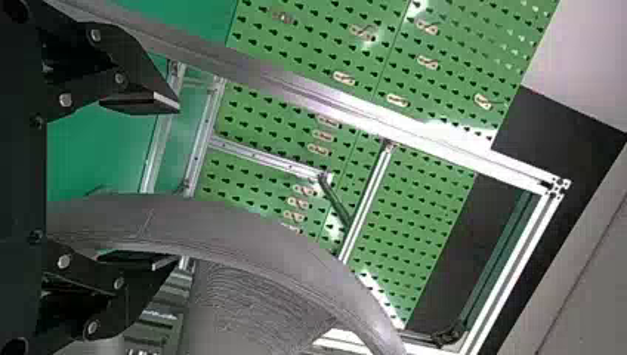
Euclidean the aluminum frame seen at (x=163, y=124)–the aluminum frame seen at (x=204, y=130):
0.409 m
